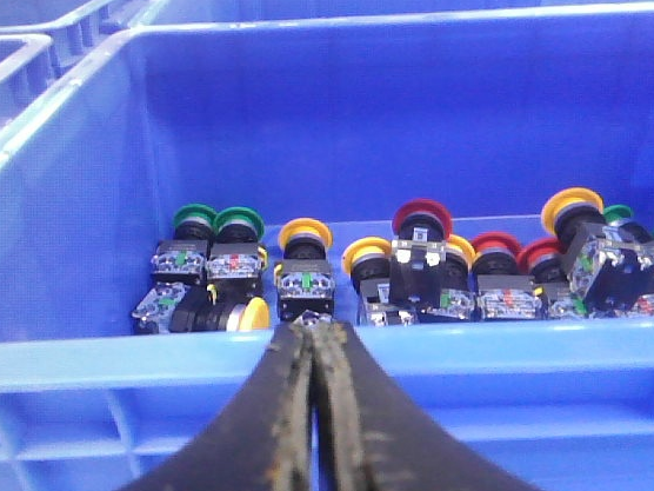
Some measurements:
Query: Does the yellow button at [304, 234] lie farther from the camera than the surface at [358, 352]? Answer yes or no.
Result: Yes
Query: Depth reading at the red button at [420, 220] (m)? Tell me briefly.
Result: Somewhere near 0.370 m.
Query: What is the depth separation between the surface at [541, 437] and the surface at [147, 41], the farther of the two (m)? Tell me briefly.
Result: Something like 0.236 m.
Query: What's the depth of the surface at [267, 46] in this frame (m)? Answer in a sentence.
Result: I'd say 0.395 m.
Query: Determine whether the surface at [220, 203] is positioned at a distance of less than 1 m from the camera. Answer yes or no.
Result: Yes
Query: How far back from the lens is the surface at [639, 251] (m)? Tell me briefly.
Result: Depth: 0.337 m.
